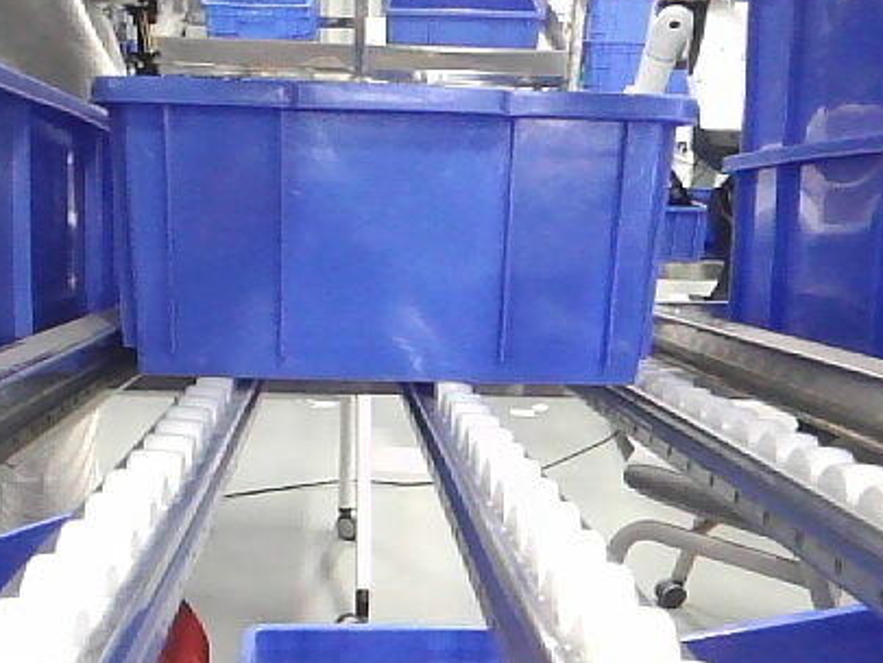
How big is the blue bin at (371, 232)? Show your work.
Real size ≈ 33.6 cm
Edges: (123, 224), (654, 242)
Apparent size = √((654 − 123)² + (242 − 224)²) = 531 px
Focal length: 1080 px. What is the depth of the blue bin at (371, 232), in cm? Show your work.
Distance from the camera = focal length × real size / apparent size = 1080 × 33.6 / 531 = 68.3 cm
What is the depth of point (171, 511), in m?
0.430
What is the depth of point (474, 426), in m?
0.568
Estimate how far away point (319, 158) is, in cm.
64.6
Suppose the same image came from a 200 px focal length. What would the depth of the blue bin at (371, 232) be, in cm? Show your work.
Distance from the camera = focal length × real size / apparent size = 200 × 33.6 / 531 = 12.7 cm
